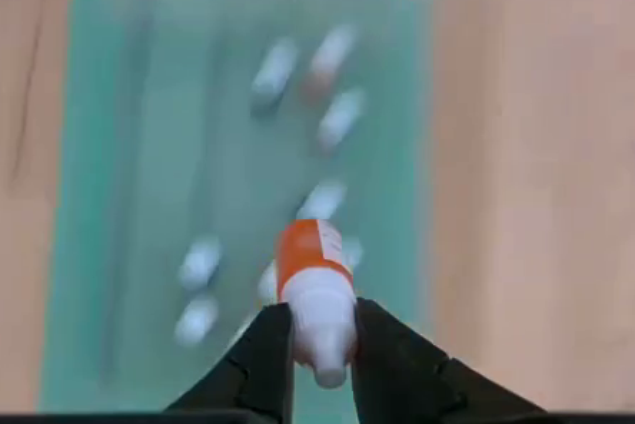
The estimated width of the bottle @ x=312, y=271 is 1.2 cm.
